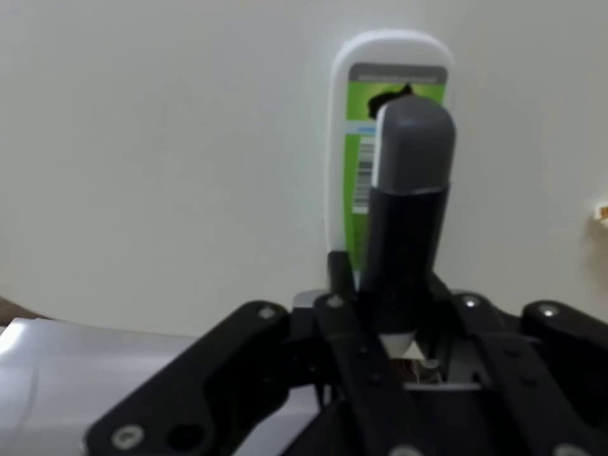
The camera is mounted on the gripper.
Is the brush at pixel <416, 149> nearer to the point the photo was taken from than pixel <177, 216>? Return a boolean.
true
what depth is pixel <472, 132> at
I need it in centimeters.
about 18.4 cm
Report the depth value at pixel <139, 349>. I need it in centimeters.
about 99.4 cm
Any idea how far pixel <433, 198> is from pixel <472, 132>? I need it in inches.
about 2.8 in
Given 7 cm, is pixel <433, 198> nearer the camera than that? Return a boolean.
false
